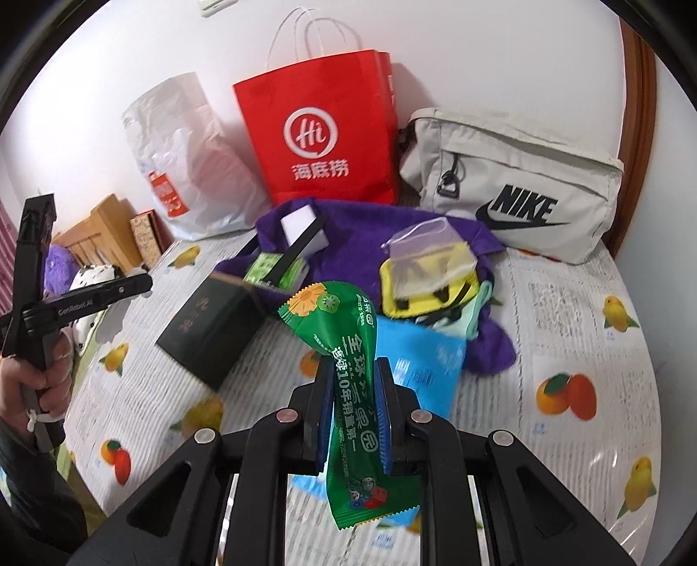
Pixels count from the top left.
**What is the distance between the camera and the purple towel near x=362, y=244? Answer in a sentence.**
As far as I can tell, the purple towel near x=362, y=244 is 390 mm from the camera.

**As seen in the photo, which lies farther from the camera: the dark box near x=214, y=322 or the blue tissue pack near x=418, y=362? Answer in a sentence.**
Given the dark box near x=214, y=322 and the blue tissue pack near x=418, y=362, the farther one from the lens is the dark box.

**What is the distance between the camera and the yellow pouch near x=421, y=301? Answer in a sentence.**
The distance between the camera and the yellow pouch near x=421, y=301 comes out to 270 mm.

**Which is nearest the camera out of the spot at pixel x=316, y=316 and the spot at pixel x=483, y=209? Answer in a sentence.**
Checking the spot at pixel x=316, y=316 against the spot at pixel x=483, y=209, the one with less depth is the spot at pixel x=316, y=316.

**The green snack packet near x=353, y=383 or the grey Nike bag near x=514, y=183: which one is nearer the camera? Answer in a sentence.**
Looking at the green snack packet near x=353, y=383 and the grey Nike bag near x=514, y=183, the camera sits closer to the green snack packet.

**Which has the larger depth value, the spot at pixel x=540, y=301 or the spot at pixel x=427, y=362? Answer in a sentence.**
Looking at the spot at pixel x=540, y=301 and the spot at pixel x=427, y=362, the one further back is the spot at pixel x=540, y=301.

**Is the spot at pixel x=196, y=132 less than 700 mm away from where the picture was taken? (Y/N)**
Y

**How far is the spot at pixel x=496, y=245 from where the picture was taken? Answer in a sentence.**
The distance between the camera and the spot at pixel x=496, y=245 comes out to 314 mm.

